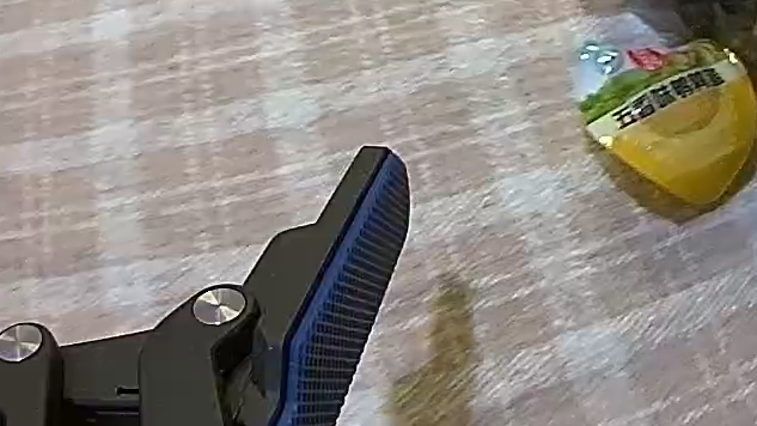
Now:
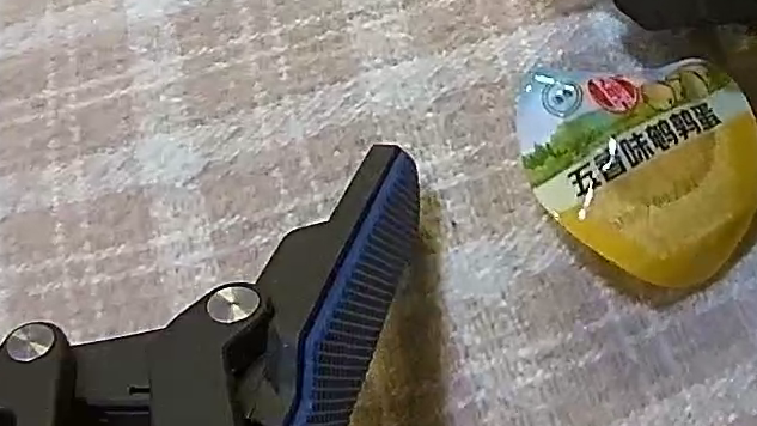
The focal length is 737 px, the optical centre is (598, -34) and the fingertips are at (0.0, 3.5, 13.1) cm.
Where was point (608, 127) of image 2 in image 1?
[643, 80]
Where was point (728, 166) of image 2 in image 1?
[731, 113]
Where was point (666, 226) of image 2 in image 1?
[685, 151]
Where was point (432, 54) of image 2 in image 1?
[503, 35]
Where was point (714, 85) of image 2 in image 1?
[719, 57]
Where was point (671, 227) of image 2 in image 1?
[689, 152]
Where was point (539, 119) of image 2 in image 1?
[592, 76]
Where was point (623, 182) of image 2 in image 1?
[654, 119]
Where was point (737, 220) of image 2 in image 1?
[738, 152]
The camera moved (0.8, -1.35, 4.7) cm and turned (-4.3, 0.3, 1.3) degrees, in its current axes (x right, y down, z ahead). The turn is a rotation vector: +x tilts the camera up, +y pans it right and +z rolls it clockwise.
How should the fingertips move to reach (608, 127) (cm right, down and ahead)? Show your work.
Match in image 1: (643, 80)
Lens distortion: small
Without the rotation = (643, 80) rotated by (4.3, -0.3, -1.3) degrees = (641, 23)
Disparity in y = 23 − 127 = -104 px
Pixels from centre = 23 − (-34) = 57 px
Depth = (focal length × move down − pixels from centre × move ahead) / disparity = (737 × (-1.35) − 57 × 4.7) / (-104) = (-994.95 − 267.9) / (-104) = -1262.85 / (-104) = 12.1 cm
Right of the camera = (x − centre x) × depth / focal length = (608 − 598) × 12.1 / 737 = 0.2 cm
Down from the camera = (y − centre y) × depth / focal length = (127 − (-34)) × 12.1 / 737 = 2.6 cm
From the fingertips = (right, down, depth) − fingertips = (0.2, 2.6, 12.1) − (0.0, 3.5, 13.1) = (0.2, -0.9, -1.0) cm
Between the fingers? maybe
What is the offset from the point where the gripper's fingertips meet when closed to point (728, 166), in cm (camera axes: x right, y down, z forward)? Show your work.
Match in image 1: (731, 113)
Lens distortion: small
Without the rotation = (731, 113) rotated by (4.3, -0.3, -1.3) degrees = (728, 53)
Disparity in y = 53 − 166 = -113 px
Pixels from centre = 53 − (-34) = 87 px
Depth = (focal length × move down − pixels from centre × move ahead) / disparity = (737 × (-1.35) − 87 × 4.7) / (-113) = (-994.95 − 408.9) / (-113) = -1403.85 / (-113) = 12.4 cm
Right of the camera ≈ 2.3 cm
Down from the camera ≈ 3.5 cm
From the fingertips = (right, down, depth) − fingertips = (2.3, 3.5, 12.4) − (0.0, 3.5, 13.1) = (2.3, 0.0, -0.7) cm
Between the fingers? maybe
